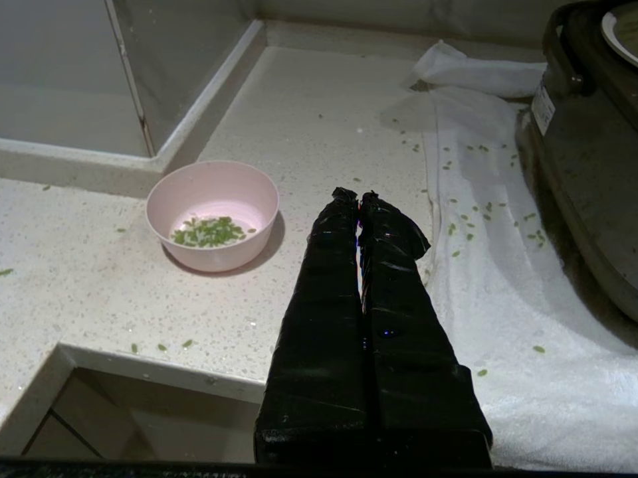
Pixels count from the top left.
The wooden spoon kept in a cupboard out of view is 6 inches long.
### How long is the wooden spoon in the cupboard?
The wooden spoon is 6 inches long.

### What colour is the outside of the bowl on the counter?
Light pink

### Estimate the distance that separates the bowl at (212, 214) and the rice cooker at (630, 200).
About 14.1 inches

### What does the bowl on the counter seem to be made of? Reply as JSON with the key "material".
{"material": "plastic"}

### Estimate the camera's range to the rice cooker at (630, 200).
About 12.4 inches

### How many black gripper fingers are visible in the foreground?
There are two black gripper fingers.

